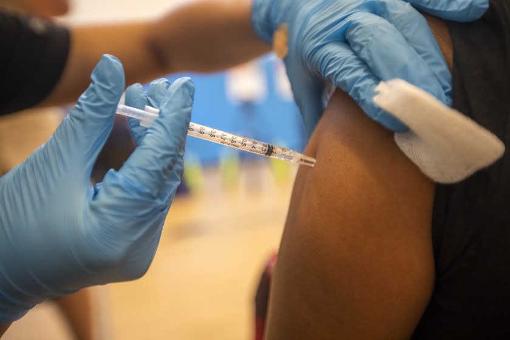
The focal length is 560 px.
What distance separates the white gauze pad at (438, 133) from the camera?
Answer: 25 centimetres
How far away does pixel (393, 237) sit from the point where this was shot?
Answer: 27 centimetres
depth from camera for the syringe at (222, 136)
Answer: 31 centimetres
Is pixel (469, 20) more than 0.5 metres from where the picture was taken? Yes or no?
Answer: no
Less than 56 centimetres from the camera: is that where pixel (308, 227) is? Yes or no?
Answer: yes
